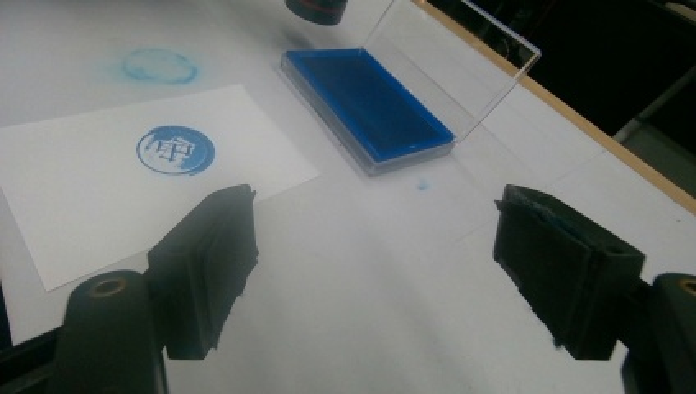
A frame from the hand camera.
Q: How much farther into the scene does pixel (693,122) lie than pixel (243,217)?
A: About 120 centimetres.
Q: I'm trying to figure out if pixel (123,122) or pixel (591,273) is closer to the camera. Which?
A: Pixel (591,273).
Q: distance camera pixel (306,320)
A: About 17 centimetres.
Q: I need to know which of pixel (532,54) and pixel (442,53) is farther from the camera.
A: Pixel (442,53).
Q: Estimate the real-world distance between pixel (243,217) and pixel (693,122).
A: About 177 centimetres.
